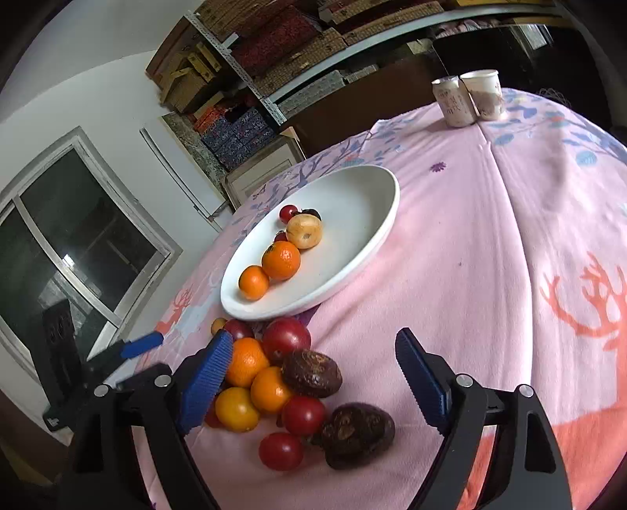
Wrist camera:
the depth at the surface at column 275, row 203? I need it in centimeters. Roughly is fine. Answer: Approximately 56 centimeters.
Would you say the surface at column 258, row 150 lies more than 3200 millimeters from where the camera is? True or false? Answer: False.
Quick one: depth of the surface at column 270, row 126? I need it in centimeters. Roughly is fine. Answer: Approximately 128 centimeters.
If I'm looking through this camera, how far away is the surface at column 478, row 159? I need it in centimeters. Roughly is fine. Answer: Approximately 23 centimeters.
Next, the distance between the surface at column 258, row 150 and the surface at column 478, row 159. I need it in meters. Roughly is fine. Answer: Approximately 1.49 meters.
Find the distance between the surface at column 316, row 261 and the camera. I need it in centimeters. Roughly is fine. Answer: Approximately 27 centimeters.
